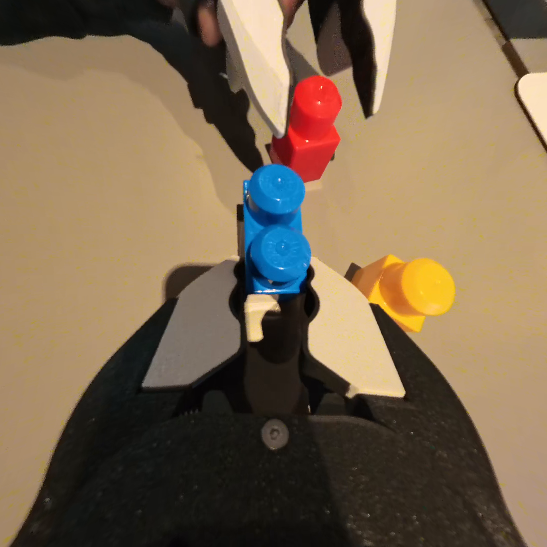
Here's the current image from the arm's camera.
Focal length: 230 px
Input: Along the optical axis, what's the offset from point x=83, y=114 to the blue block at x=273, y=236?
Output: -6.3 centimeters
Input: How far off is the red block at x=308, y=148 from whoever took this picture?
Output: 13.6 centimeters
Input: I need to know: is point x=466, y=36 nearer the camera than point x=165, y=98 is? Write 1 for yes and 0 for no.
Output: 0
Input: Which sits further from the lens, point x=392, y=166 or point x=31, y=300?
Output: point x=392, y=166
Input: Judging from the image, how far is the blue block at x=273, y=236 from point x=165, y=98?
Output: 16.1 centimeters
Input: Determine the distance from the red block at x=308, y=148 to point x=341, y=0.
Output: 7.0 centimeters
